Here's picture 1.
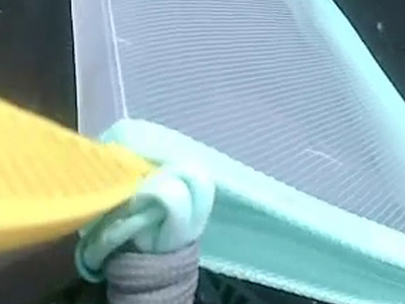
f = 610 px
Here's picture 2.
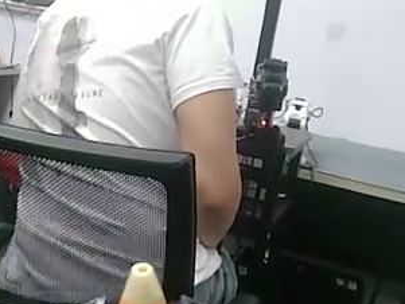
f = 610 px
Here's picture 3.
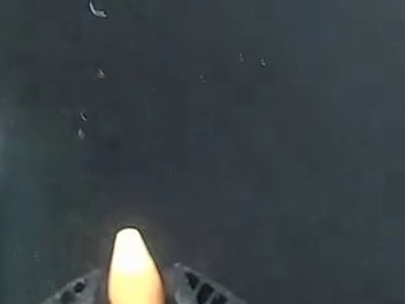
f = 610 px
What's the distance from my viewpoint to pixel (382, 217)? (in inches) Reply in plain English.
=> 10.7 inches from the camera.
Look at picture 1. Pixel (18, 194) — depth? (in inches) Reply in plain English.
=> I'd say 3.1 inches.
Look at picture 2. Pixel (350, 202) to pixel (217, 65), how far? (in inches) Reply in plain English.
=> Around 35.0 inches, point to point.
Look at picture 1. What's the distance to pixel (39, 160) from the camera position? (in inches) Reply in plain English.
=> The camera is 3.5 inches from pixel (39, 160).
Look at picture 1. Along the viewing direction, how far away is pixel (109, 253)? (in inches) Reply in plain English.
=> Looks like 4.5 inches.
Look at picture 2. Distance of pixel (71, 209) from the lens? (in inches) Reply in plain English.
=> 28.8 inches.
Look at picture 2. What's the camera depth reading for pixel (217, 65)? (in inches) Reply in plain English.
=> Approximately 33.1 inches.
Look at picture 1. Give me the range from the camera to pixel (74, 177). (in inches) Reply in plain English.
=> About 3.7 inches from the camera.
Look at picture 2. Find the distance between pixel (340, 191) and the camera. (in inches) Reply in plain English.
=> 63.5 inches.
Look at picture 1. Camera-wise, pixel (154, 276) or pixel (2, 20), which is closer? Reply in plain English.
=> Pixel (154, 276) is closer to the camera.
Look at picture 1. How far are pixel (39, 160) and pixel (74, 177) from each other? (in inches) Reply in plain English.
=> ~0.3 inches
